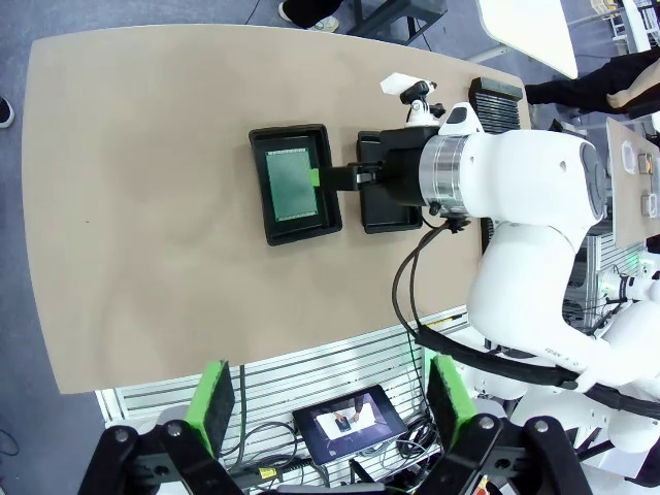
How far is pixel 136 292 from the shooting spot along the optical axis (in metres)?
0.53

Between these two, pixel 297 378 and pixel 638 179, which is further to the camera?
pixel 638 179

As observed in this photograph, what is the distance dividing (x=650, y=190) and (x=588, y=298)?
2.727 feet

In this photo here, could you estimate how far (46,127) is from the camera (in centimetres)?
43.8

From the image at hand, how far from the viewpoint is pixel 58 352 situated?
1.554 ft

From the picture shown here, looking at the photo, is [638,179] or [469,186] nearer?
[469,186]

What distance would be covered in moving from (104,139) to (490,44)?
8.166 ft

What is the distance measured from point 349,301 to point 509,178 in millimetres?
452

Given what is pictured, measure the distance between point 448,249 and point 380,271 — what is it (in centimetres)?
18.9

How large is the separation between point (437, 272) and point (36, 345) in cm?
147.0

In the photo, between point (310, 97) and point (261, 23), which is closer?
point (310, 97)

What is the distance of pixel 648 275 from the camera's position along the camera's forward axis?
5.894ft

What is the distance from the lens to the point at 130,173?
512mm

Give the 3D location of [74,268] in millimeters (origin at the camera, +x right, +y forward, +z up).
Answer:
(-395, 483, -25)

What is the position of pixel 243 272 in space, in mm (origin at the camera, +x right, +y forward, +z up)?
(-144, 610, -34)

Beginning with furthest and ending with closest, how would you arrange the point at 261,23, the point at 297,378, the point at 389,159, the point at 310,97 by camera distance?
the point at 261,23, the point at 297,378, the point at 310,97, the point at 389,159

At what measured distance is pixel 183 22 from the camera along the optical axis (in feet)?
4.10

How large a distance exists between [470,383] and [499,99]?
0.75m

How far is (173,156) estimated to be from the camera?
540 millimetres

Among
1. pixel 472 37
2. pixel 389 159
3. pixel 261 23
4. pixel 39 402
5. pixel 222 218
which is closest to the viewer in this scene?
pixel 389 159

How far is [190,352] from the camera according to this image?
57.8 cm

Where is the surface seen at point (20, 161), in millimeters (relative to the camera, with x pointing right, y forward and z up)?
(-1191, 1042, 351)

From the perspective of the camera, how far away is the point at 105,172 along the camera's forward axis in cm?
49.4
